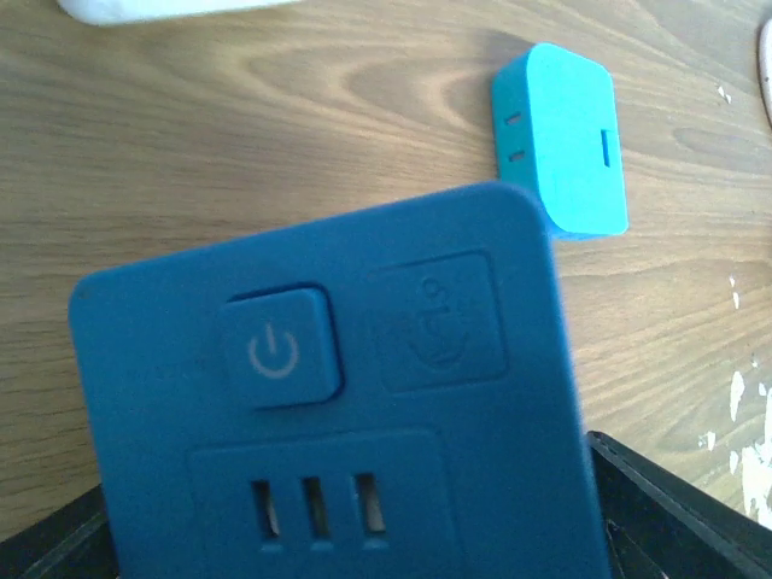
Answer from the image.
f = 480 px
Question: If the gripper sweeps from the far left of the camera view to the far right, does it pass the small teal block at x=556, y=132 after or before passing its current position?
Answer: After

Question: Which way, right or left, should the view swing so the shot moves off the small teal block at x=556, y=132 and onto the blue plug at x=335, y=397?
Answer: Left

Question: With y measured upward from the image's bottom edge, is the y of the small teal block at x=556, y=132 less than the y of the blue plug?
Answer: No

